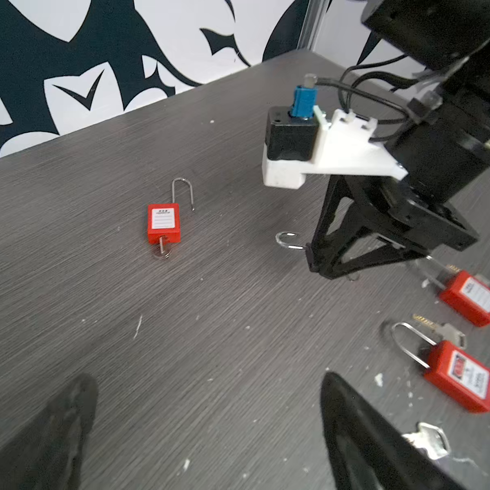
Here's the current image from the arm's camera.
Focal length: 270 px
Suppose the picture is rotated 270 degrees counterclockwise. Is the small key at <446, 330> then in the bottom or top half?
bottom
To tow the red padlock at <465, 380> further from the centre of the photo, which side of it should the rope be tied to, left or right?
right
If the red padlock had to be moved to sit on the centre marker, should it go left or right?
left
